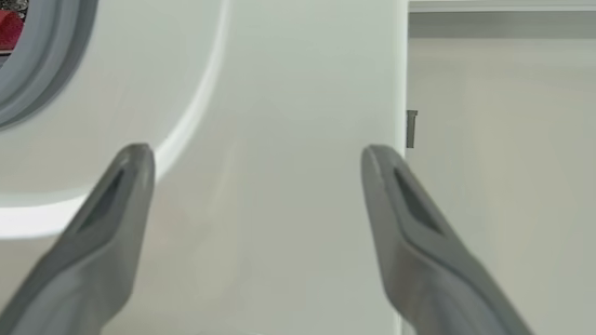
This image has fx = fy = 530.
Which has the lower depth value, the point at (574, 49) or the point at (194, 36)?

The point at (194, 36).

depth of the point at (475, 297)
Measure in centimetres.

Approximately 7.7 centimeters.

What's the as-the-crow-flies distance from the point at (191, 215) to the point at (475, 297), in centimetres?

Approximately 23.3 centimeters.

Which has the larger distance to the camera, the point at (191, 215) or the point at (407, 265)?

The point at (191, 215).

